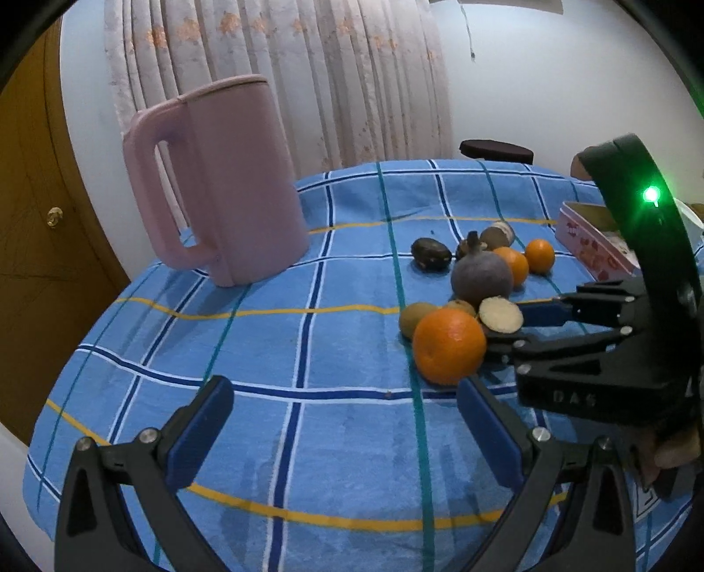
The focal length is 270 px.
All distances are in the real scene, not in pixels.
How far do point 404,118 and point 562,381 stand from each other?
1898mm

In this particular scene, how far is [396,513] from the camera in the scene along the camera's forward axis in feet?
0.329

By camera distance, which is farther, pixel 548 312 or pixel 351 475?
pixel 548 312

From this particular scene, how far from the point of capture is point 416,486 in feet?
0.360

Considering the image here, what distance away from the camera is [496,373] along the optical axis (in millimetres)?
153

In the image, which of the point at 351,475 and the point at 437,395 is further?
the point at 437,395

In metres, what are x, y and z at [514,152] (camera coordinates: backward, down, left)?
(-1.447, -1.084, -1.235)

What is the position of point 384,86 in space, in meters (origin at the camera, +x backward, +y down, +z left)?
(-1.211, -1.269, -0.237)

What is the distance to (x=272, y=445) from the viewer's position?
5.44 inches

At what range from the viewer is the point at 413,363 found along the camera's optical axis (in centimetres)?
17.2

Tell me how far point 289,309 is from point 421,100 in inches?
81.46

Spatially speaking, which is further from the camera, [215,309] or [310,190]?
[310,190]

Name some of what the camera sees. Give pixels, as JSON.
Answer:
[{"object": "pink patterned box", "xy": [590, 247]}]

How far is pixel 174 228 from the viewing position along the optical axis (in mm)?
195

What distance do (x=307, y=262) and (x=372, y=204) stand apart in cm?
12.5

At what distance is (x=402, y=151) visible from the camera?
152.6 centimetres

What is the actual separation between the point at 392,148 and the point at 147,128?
157.8 centimetres

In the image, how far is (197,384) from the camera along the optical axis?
18.0 cm
